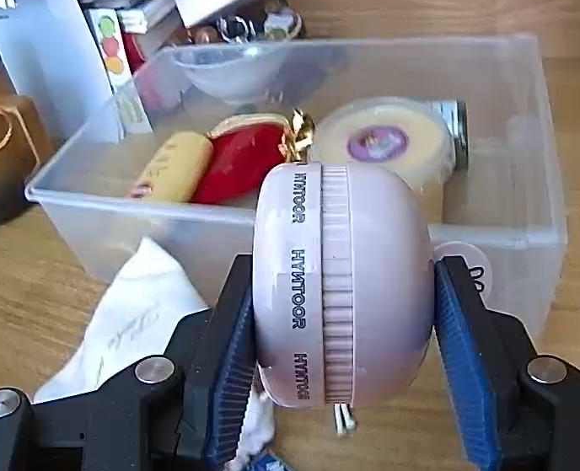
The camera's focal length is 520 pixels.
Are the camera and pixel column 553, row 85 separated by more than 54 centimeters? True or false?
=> false
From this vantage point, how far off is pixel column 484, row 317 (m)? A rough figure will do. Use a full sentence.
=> Relative to the camera, pixel column 484, row 317 sits at a depth of 0.09 meters.
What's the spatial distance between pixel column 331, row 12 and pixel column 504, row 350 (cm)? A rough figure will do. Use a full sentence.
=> From pixel column 331, row 12 to pixel column 504, row 350 it is 40 centimeters.
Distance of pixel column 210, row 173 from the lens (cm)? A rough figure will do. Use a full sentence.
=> The estimated depth of pixel column 210, row 173 from the camera is 33 centimeters.
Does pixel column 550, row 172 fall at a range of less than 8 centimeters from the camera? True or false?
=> false
